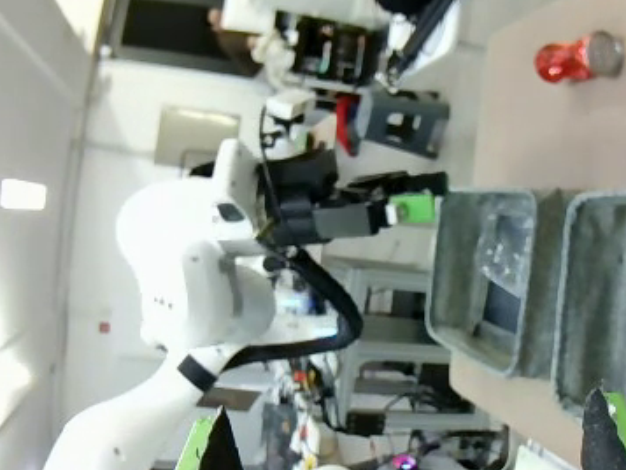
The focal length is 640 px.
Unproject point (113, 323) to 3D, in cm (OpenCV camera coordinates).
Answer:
(-182.1, 78.4, 561.7)

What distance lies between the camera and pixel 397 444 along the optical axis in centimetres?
244.7

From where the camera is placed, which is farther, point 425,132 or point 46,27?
point 46,27

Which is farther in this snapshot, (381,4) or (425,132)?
(425,132)

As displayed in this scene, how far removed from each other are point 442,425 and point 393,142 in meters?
1.782

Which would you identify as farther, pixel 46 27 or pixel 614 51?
pixel 46 27

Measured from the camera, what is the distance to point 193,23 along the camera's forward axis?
5.615m

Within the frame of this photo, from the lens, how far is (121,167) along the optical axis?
558.2cm

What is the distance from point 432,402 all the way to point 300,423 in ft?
1.849

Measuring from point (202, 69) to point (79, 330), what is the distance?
8.503 ft

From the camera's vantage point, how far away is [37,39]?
4115 mm

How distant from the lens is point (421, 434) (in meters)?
2.446

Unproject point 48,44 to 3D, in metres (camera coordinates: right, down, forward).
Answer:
(-1.993, -1.403, 4.386)

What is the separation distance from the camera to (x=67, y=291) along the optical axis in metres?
5.535

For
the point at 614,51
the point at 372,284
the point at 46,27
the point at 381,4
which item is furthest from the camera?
the point at 46,27

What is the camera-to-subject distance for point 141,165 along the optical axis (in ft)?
18.421

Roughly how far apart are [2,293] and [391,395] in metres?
2.683

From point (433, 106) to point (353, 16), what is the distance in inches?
80.34

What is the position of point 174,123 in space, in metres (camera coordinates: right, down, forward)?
(-1.250, -0.990, 5.629)

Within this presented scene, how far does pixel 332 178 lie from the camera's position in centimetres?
60.2

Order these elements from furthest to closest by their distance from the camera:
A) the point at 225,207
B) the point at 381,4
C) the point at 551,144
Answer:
the point at 381,4 > the point at 551,144 > the point at 225,207

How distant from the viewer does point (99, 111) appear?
18.145 feet

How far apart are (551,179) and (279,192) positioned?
0.396m
